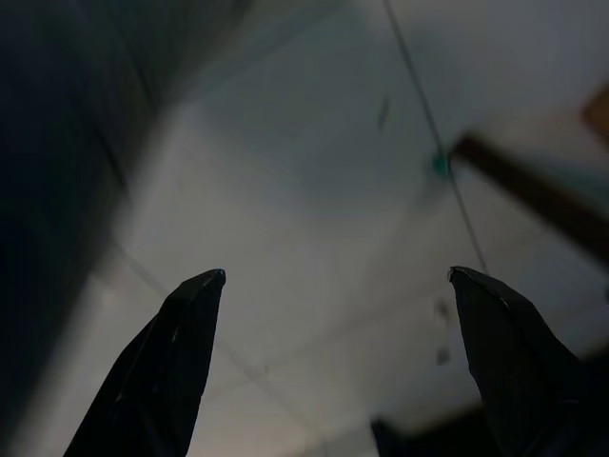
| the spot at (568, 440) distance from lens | 2.7 inches |
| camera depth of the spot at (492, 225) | 30.9 inches |
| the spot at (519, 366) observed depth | 3.1 inches |
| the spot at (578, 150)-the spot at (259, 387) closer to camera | the spot at (578, 150) |
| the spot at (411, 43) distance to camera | 22.5 inches |
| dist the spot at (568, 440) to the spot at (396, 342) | 34.3 inches |
